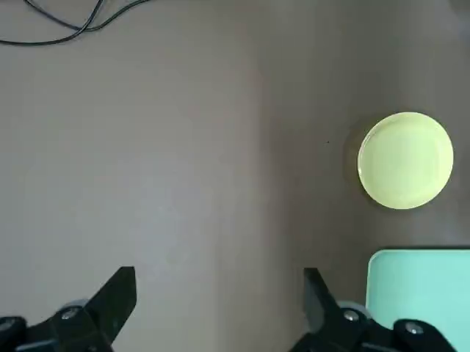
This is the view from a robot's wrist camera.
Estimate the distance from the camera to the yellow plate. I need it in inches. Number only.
21.9
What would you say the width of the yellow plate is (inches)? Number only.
7.5
